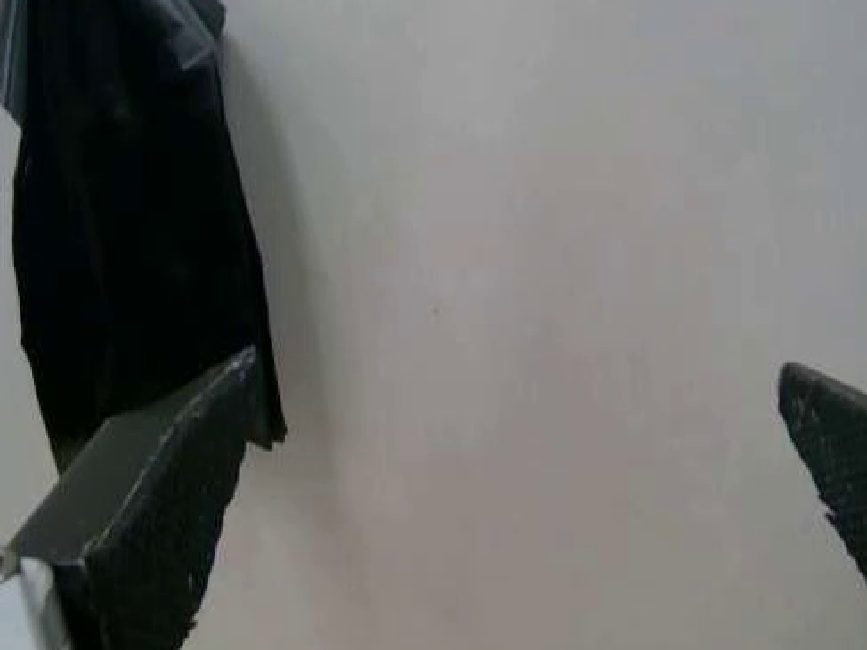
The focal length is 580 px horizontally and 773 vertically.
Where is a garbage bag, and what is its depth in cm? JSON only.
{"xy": [137, 262], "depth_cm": 46.8}
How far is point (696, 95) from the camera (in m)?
0.454
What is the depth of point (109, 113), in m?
0.432
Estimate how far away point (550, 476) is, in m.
0.544
